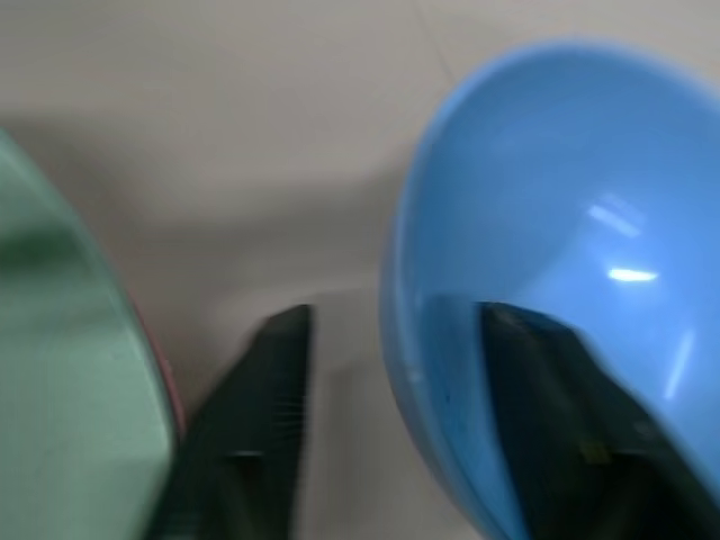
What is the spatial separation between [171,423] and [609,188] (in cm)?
14.2

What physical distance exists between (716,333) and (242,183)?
0.529 ft

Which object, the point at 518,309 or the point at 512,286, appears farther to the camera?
the point at 512,286

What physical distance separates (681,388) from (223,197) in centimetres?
15.9

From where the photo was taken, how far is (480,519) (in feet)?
0.237

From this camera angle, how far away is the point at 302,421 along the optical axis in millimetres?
79

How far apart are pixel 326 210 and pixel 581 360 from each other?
0.089 meters

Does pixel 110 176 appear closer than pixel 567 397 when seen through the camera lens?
No

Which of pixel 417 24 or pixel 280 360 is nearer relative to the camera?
pixel 280 360

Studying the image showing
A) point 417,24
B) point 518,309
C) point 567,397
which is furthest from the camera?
point 417,24

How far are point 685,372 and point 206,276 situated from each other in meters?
0.156

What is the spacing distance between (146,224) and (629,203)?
149mm

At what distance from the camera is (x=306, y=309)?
9.2 centimetres

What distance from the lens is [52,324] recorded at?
0.083 metres

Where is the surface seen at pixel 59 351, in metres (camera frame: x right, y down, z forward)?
(-0.055, 0.015, 0.083)

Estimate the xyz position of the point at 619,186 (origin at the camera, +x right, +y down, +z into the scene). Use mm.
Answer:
(86, -27, 143)

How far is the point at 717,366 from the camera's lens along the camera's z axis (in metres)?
0.144

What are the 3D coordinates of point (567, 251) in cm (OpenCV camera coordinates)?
(7.0, -0.6, 14.4)

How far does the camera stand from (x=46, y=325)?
0.272ft

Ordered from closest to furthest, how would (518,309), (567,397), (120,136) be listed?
1. (567,397)
2. (518,309)
3. (120,136)

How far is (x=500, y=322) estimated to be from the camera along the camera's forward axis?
88 millimetres

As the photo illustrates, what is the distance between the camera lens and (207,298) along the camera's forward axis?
115mm

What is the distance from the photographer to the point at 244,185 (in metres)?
0.135
